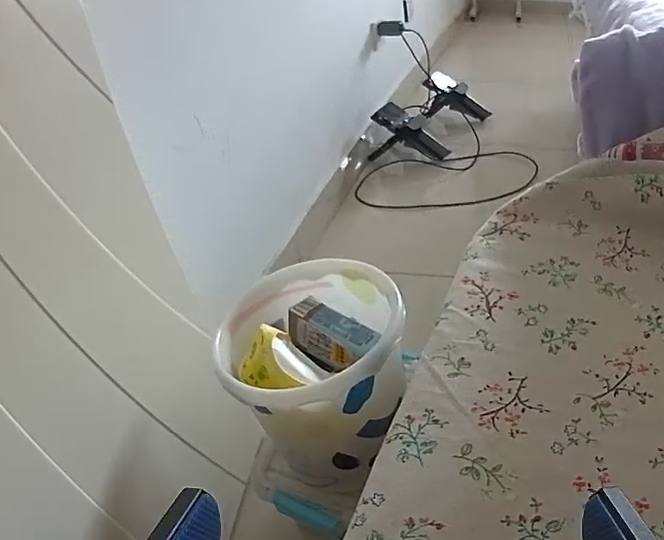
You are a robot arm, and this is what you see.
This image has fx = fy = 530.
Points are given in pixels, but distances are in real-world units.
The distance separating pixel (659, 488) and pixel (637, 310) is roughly eighteen centimetres.
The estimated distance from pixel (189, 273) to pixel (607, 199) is fifty-eight centimetres.
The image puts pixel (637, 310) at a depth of forty-two centimetres.
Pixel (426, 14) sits two hundred three centimetres from the camera.
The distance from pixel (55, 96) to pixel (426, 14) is one hundred ninety-seven centimetres.
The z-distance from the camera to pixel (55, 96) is forty centimetres.
